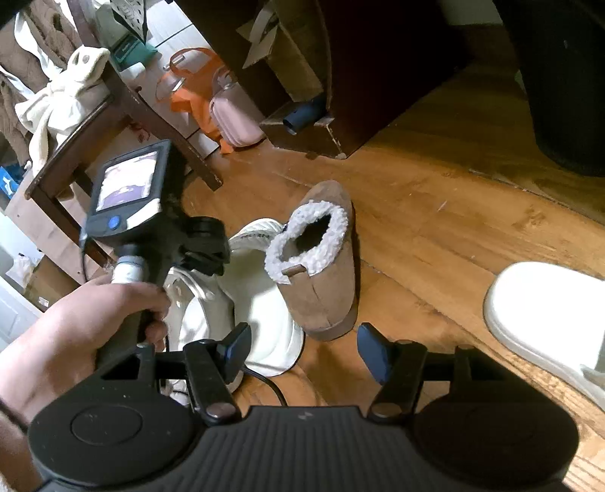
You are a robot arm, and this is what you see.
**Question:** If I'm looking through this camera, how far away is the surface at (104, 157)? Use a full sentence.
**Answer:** From the viewpoint of this photo, the surface at (104, 157) is 867 mm away.

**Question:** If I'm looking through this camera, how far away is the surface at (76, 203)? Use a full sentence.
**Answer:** From the viewpoint of this photo, the surface at (76, 203) is 950 mm away.

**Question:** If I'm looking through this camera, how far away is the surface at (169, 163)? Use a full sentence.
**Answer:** From the viewpoint of this photo, the surface at (169, 163) is 191 mm away.

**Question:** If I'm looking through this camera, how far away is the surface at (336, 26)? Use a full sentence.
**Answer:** From the viewpoint of this photo, the surface at (336, 26) is 416 mm away.

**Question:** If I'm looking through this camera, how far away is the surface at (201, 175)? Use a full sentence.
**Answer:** From the viewpoint of this photo, the surface at (201, 175) is 768 mm away.

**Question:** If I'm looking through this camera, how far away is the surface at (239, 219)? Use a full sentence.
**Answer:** From the viewpoint of this photo, the surface at (239, 219) is 600 mm away.

